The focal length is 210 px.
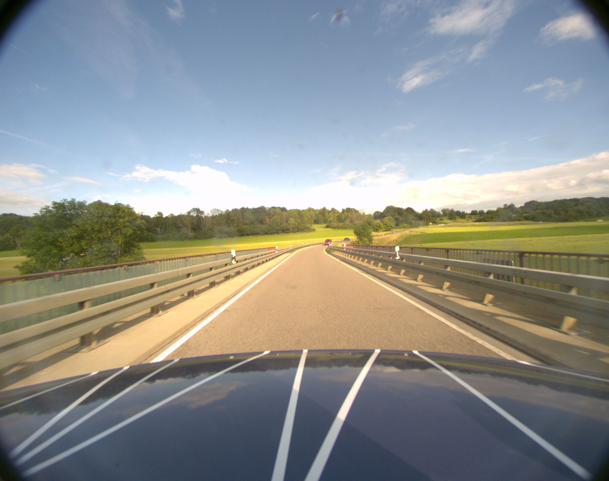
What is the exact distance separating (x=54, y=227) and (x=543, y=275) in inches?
1422

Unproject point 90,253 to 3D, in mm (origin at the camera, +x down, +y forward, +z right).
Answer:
(1214, 24735, -24911)

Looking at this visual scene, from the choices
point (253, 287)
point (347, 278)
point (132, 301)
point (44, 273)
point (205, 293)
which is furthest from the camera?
point (44, 273)

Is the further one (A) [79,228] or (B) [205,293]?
(A) [79,228]

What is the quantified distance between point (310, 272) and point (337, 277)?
7.50 ft

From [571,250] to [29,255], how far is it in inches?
4267

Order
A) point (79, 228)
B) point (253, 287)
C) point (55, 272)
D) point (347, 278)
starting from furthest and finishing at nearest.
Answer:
point (79, 228), point (55, 272), point (347, 278), point (253, 287)

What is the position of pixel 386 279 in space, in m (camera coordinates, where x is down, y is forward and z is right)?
(1.44, 8.54, 3.22)

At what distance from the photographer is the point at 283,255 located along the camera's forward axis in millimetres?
26016

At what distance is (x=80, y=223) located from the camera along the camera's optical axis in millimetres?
22256

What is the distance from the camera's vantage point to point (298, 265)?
15.6m

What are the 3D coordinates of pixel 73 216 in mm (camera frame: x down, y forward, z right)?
(-3114, 25107, -27288)

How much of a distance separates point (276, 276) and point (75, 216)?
2756 centimetres

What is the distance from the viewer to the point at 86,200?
988 inches

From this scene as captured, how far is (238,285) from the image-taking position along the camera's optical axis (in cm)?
789

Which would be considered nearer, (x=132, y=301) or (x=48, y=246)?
(x=132, y=301)

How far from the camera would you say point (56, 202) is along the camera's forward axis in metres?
22.7

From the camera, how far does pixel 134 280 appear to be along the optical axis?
498cm

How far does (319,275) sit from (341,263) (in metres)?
6.55

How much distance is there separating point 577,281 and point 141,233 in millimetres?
37933

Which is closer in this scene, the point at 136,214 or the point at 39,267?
the point at 39,267

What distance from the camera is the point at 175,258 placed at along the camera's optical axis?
76383 mm

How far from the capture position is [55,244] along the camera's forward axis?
71.9ft
